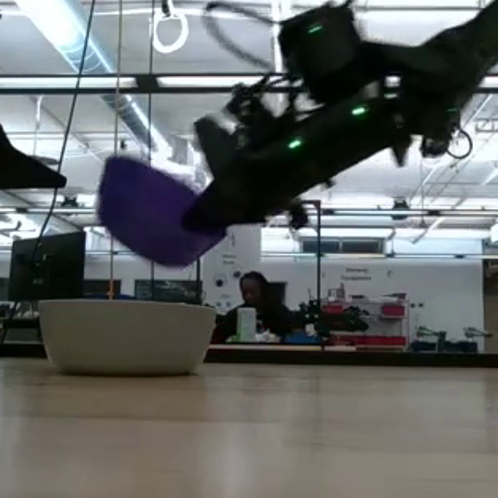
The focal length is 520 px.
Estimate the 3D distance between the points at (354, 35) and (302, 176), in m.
0.132
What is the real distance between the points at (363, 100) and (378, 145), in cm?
3.8
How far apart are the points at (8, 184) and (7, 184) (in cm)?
0.1
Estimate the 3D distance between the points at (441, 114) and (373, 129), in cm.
5.6
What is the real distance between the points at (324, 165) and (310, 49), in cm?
9.8
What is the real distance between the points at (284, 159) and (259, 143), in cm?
3.1
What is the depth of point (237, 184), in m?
0.403
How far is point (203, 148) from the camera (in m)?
0.394
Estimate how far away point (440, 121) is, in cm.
43.2
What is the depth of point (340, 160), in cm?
44.1
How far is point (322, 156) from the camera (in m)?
0.436
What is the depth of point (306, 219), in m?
0.544
